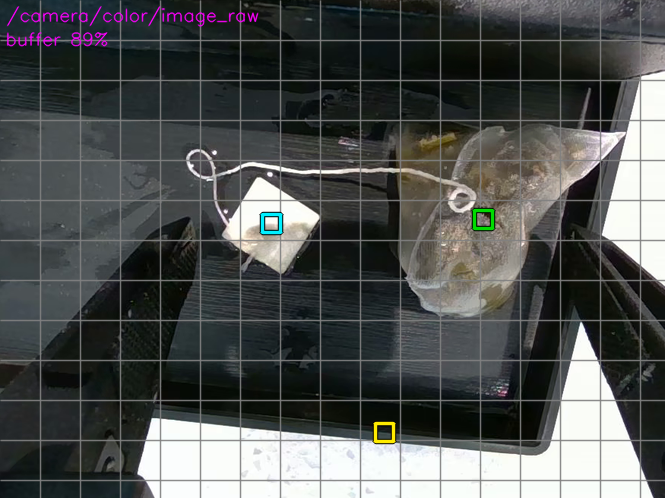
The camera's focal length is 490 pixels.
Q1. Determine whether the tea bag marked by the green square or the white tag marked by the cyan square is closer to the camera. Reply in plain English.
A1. Out of the tea bag marked by the green square and the white tag marked by the cyan square, closest to the camera is the tea bag.

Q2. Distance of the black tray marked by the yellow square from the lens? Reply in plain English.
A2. The estimated depth of the black tray marked by the yellow square from the camera is 6 inches.

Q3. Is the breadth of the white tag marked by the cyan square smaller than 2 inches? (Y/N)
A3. Y

